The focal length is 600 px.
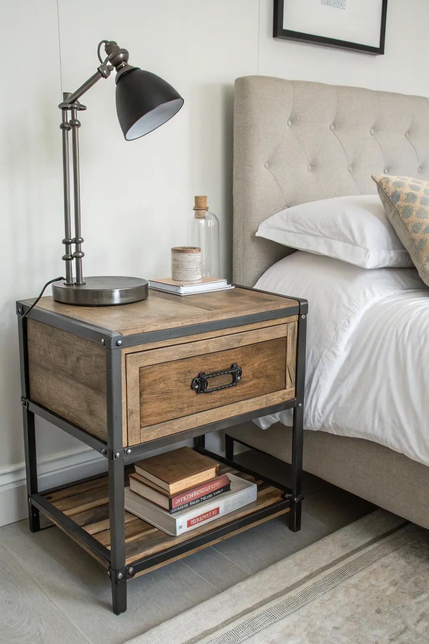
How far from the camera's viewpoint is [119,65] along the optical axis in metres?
1.21

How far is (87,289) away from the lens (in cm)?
130

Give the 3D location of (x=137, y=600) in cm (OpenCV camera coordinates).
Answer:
(-16, 59, 127)

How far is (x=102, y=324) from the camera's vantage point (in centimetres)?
115

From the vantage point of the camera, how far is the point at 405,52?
232 cm

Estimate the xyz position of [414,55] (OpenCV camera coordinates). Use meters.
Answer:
(0.79, -1.05, 2.35)

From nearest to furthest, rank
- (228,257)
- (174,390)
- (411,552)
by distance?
(174,390)
(411,552)
(228,257)

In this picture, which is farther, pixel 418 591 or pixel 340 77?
pixel 340 77

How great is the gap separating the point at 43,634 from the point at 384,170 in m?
1.75

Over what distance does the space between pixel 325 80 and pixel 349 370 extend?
1.13 metres

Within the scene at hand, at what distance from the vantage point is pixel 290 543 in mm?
1488

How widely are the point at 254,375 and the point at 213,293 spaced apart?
254 mm

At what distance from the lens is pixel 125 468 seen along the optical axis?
1.65 meters

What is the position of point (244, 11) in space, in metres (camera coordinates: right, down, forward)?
(0.09, -0.93, 1.79)

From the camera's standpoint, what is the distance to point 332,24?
202cm

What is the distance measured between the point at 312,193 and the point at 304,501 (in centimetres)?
93

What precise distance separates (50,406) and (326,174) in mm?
1134

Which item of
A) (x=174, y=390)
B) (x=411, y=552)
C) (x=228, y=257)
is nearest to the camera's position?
(x=174, y=390)

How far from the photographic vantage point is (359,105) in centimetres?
197

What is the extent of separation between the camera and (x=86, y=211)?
5.19 ft

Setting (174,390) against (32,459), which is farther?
(32,459)

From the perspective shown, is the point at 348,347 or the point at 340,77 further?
the point at 340,77

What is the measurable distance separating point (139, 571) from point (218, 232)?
3.00 ft
